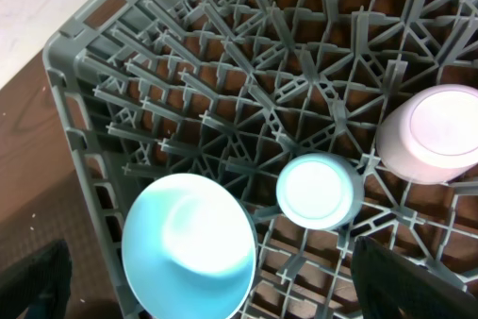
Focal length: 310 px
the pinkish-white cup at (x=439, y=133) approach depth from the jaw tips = 4.6 in
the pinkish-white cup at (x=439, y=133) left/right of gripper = right
